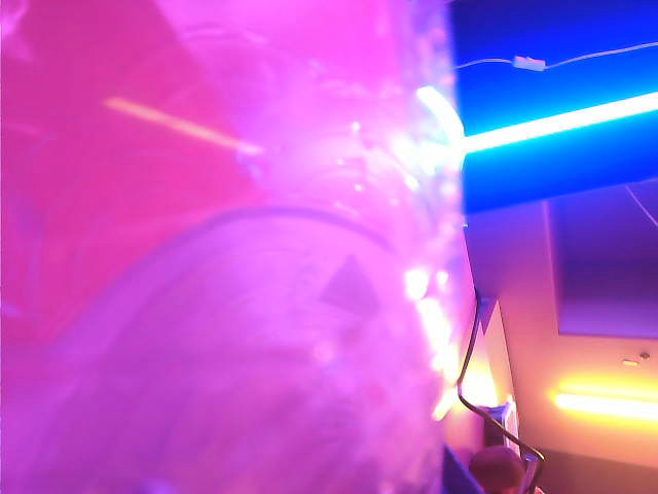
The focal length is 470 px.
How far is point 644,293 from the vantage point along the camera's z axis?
141.7cm

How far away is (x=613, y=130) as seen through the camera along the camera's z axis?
3.218 feet

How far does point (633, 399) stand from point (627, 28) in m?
1.120

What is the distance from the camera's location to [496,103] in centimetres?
103.6

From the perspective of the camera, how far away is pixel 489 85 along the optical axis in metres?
1.017

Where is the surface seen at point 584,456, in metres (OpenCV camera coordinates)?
(0.849, 0.717, 1.597)

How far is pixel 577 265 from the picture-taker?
147.5 centimetres

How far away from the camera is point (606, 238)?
4.586ft

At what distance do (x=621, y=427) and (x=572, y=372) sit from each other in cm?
23.0

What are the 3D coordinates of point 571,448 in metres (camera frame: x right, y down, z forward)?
(0.810, 0.694, 1.610)

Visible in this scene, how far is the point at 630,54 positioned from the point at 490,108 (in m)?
0.274

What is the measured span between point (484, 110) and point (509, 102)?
0.053m

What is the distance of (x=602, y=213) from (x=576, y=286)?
26.2cm

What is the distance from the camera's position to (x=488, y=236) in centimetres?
140.3

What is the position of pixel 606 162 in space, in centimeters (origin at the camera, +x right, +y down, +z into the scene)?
(59.2, -18.2, 102.6)

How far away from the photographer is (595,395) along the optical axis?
59.51 inches

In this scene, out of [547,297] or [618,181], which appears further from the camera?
[547,297]

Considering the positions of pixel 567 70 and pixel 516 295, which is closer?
pixel 567 70

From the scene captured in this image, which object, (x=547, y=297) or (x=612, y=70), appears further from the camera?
(x=547, y=297)

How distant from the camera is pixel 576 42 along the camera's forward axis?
0.936 m

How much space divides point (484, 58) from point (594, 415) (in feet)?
3.990
